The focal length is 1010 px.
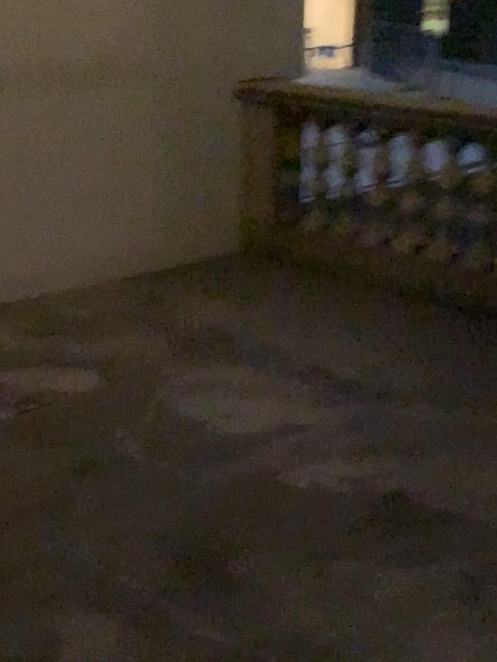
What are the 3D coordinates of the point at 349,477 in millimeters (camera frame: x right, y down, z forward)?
(343, 497, 3408)

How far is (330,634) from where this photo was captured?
2.57 meters

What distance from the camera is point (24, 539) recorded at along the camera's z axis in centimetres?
300

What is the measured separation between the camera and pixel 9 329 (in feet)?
16.0

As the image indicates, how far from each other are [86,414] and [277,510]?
40.8 inches

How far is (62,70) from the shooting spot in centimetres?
508

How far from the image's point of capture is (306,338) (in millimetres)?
4694

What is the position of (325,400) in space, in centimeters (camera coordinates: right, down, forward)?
(31, 28, 402)

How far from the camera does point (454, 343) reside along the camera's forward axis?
460cm

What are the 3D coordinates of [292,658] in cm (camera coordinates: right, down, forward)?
(11, 81, 247)

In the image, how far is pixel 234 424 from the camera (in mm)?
3810

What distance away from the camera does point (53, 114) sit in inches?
201

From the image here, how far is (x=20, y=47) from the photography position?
492 centimetres
